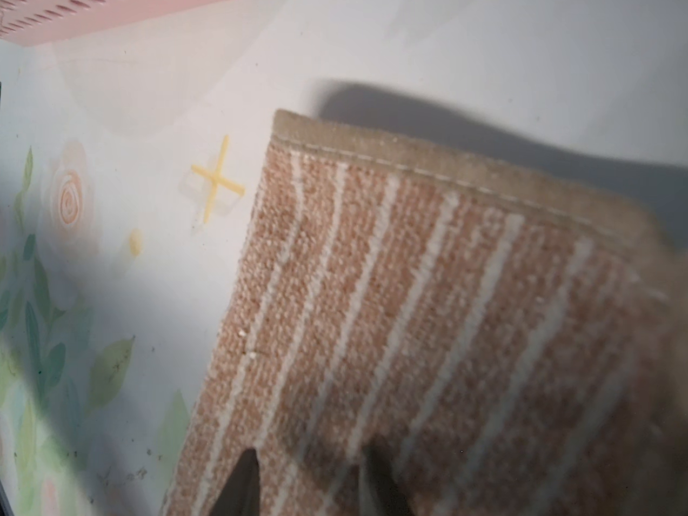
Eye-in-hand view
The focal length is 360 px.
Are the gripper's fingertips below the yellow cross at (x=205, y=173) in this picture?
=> Yes
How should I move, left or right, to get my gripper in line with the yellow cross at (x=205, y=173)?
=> Left
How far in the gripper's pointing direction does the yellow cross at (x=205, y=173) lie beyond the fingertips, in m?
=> 0.080m
